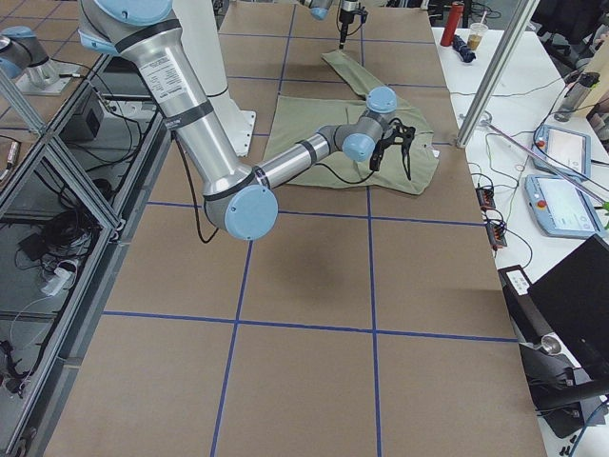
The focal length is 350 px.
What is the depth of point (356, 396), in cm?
90.9
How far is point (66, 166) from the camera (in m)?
1.676
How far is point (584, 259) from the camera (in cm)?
81.2
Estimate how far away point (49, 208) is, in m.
2.141
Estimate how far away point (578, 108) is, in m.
1.673
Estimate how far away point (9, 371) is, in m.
1.610
